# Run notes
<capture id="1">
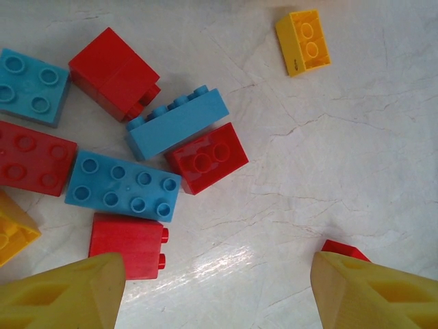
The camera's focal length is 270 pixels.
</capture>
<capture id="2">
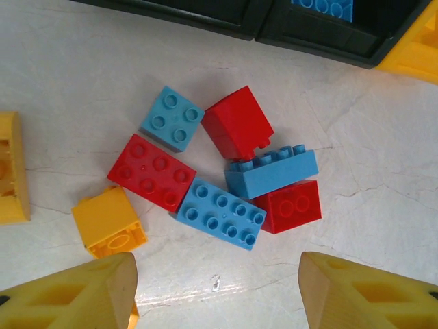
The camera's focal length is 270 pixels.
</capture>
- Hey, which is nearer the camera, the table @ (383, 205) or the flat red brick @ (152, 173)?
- It's the flat red brick.
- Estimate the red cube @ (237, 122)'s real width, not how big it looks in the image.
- Best guess: 4.1 centimeters.
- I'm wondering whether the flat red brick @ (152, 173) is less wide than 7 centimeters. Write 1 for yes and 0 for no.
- 1
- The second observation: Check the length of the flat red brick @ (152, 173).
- Looks like 4.8 centimeters.
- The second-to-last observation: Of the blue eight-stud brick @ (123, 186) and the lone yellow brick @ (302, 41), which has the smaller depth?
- The blue eight-stud brick is closer to the camera.
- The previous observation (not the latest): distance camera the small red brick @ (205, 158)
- I'd estimate 18.3 centimeters.
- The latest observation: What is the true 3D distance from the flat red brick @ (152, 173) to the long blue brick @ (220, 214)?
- About 5.5 centimeters, straight-line.
